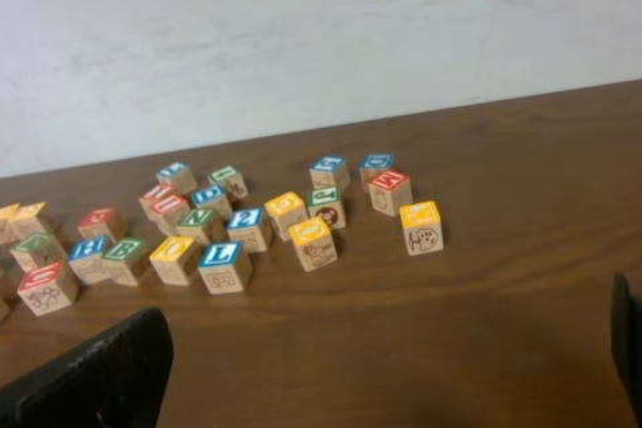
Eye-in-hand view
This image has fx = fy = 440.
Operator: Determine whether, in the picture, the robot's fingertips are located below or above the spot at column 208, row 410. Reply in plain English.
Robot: In the picture, the robot's fingertips are above the spot at column 208, row 410.
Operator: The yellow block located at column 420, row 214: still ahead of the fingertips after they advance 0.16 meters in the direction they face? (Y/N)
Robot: Y
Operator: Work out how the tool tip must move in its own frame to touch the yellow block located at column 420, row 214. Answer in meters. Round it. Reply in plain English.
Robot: You'd move 0.03 meters right, 0.10 meters down and 0.24 meters forward.
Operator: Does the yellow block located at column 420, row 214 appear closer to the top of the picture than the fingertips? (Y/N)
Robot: Y.
